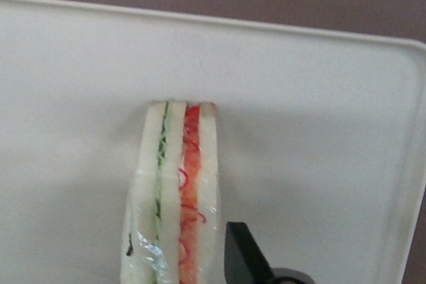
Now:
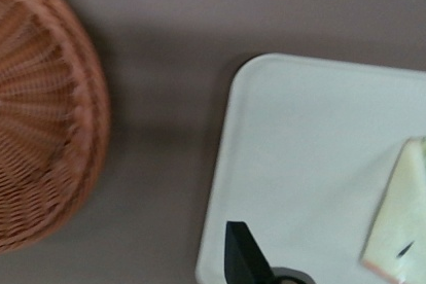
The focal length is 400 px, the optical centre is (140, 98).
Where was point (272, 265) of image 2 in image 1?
out of view
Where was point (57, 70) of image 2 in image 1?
out of view
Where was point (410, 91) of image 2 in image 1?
[139, 35]
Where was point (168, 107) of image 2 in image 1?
out of view
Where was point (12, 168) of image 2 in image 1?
out of view
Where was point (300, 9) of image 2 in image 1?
out of view
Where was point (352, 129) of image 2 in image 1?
[77, 89]
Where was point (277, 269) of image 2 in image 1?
out of view
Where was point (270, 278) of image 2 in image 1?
on the gripper
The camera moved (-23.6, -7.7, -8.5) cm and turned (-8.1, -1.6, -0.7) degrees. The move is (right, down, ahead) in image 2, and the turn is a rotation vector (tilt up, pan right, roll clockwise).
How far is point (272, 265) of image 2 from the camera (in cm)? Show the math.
Same point in image 1: out of view, so can't triangulate
Depth: about 42.3 cm
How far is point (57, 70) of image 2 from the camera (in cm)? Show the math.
Same point in image 1: out of view, so can't triangulate
Depth: about 36.0 cm
